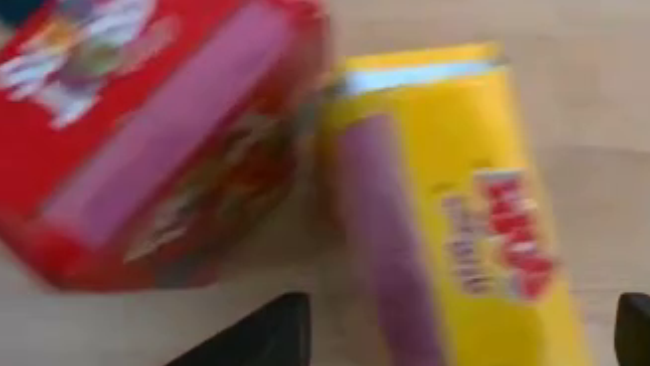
Find the depth of the surface at <132, 82>. In centimetres, please.
Approx. 12.3 centimetres.
distance camera the surface at <629, 249>
In centimetres, please.
Approx. 24.5 centimetres.
Find the depth of the surface at <573, 265>. In centimetres, please.
Approx. 24.4 centimetres.
What depth does the camera see the surface at <605, 281> at (centimetres)?
Approx. 24.3 centimetres.
I'd like the distance from the camera to the surface at <64, 217>. In centimetres, please.
Approx. 12.0 centimetres.
Judging from the image, how far is the surface at <629, 249> from the surface at <132, 82> (centimetres)?
Approx. 20.3 centimetres.
Would you say the surface at <509, 227> is behind the surface at <559, 257>, depth-wise, from the camera's view?
No.
Distance between the surface at <605, 281> and the surface at <559, 257> please
In centimetres, please.
Approx. 2.1 centimetres.
